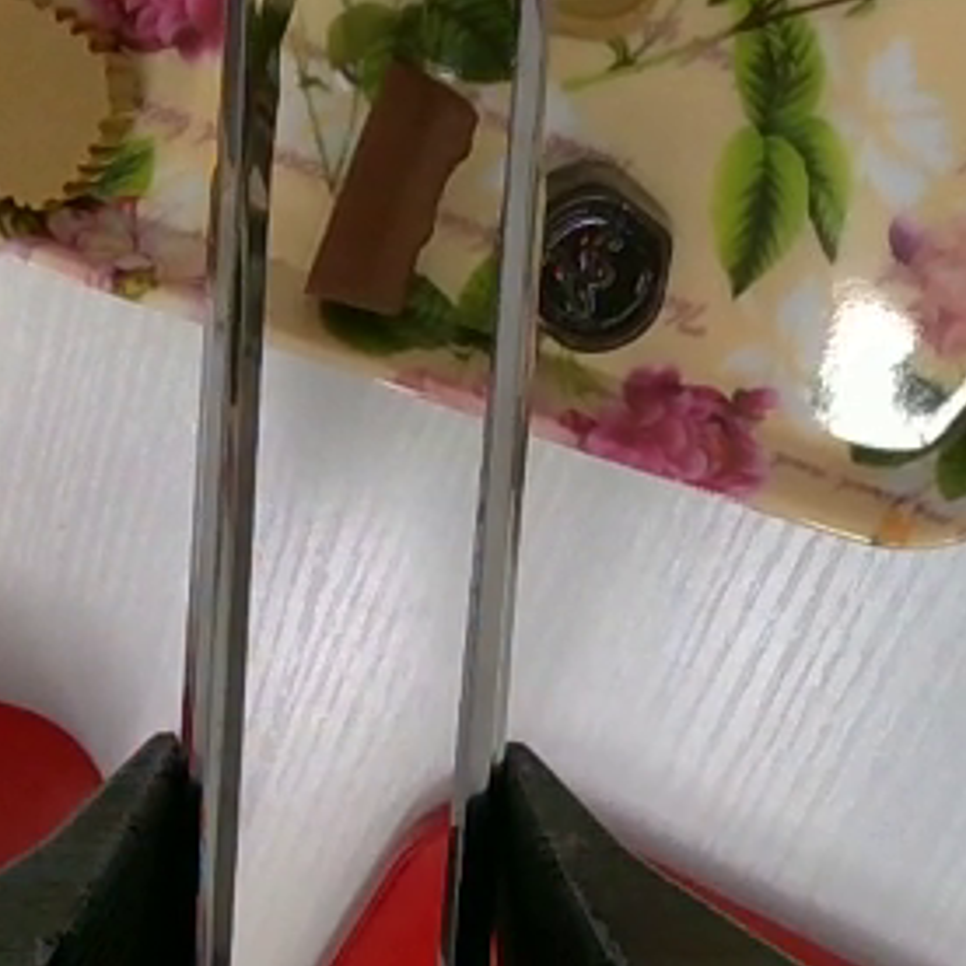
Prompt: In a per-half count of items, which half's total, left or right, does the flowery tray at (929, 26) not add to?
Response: left

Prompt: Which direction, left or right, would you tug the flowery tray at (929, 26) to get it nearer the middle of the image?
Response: left

